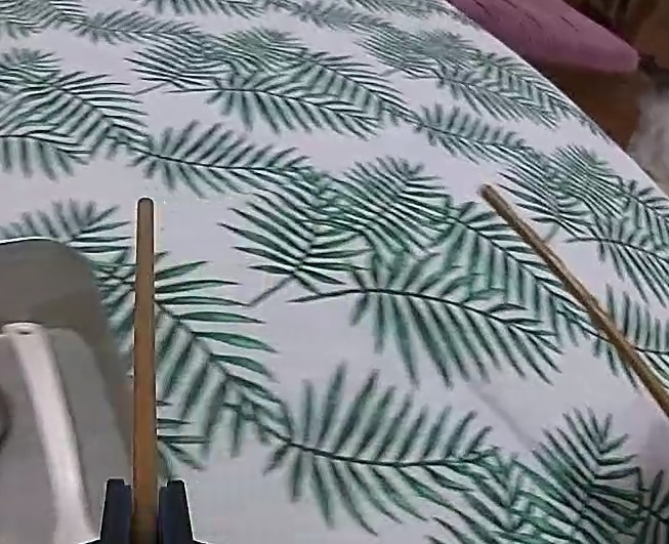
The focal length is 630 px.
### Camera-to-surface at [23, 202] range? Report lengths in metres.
0.318

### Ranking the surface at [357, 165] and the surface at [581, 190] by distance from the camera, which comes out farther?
surface at [581, 190]

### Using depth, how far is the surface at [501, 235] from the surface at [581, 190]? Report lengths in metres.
0.127

